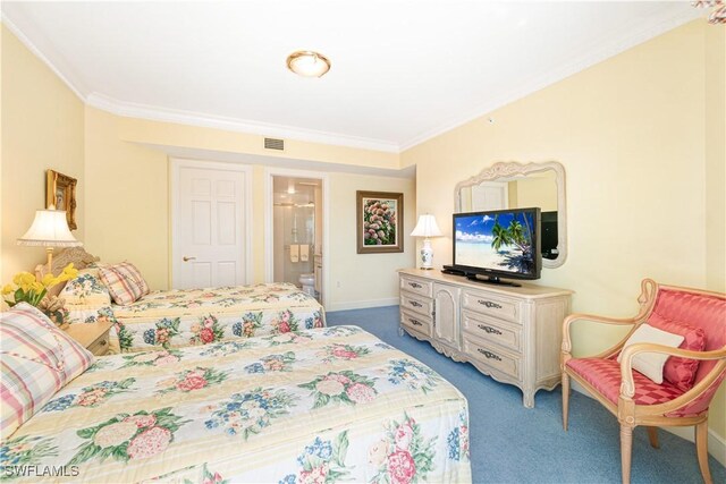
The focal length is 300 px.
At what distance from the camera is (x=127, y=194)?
3441 mm

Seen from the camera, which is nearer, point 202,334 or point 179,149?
point 202,334

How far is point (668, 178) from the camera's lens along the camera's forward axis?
1.92m

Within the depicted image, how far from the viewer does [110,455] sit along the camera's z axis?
85 cm

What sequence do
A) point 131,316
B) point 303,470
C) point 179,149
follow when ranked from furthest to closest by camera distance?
1. point 179,149
2. point 131,316
3. point 303,470

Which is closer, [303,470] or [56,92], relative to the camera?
[303,470]

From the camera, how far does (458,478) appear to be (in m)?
1.19

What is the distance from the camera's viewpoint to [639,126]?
2.05 meters

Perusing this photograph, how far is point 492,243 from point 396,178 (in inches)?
114

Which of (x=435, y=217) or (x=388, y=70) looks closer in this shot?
(x=388, y=70)

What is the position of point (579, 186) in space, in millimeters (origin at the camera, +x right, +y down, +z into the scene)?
(1748, -450, 2414)

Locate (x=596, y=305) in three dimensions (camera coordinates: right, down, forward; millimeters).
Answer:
(1805, 492, 2311)

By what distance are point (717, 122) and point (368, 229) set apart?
13.1ft

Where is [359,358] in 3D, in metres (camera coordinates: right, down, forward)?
(-0.02, 0.59, 1.51)

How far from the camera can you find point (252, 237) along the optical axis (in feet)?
14.1

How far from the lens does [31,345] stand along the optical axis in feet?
3.97

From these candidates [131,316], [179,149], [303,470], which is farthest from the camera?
[179,149]

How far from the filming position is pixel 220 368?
4.61 feet

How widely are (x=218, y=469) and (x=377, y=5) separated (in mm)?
2367

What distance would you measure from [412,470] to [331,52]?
2.65 metres

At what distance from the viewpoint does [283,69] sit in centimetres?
256

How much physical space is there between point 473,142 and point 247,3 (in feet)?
8.18

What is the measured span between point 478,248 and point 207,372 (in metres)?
2.49
